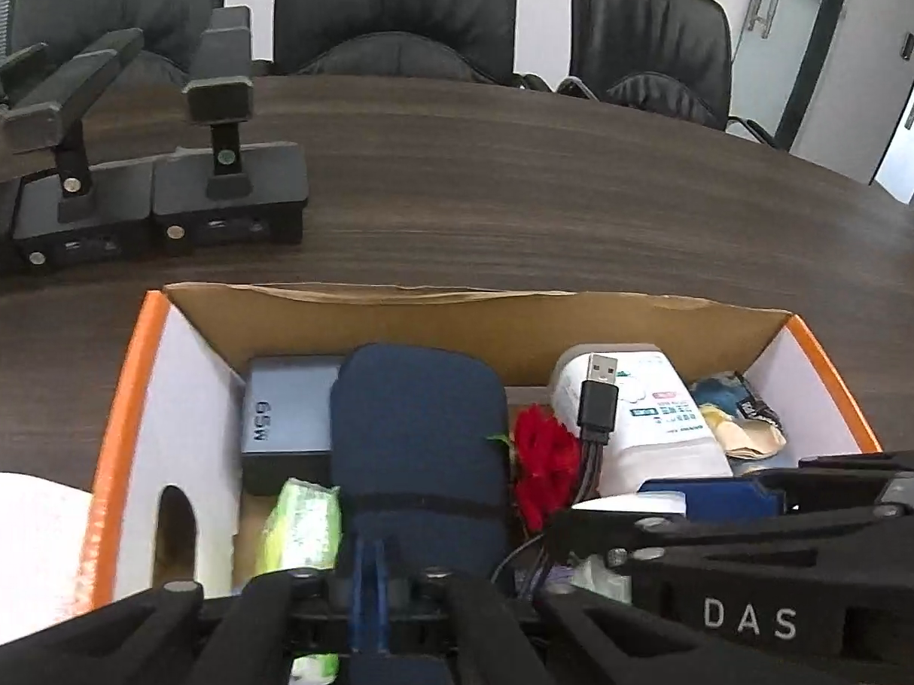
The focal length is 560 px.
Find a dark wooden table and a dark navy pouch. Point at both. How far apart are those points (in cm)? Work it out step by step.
Dark wooden table: at (525, 202), depth ≈ 41.7 cm
Dark navy pouch: at (418, 428), depth ≈ 19.7 cm
Difference across the image ≈ 20.2 cm
Depth difference = 41.7 - 19.7 = 22.0 cm
Distance = √(difference across the image² + depth difference²) = √(20.2² + 22.0²) = 29.9 cm
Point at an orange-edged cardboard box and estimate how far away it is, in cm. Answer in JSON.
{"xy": [125, 428], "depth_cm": 17.0}
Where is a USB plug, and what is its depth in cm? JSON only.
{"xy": [600, 391], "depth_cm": 20.3}
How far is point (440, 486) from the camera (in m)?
0.187
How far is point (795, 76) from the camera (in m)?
2.016
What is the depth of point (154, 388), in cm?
19.0
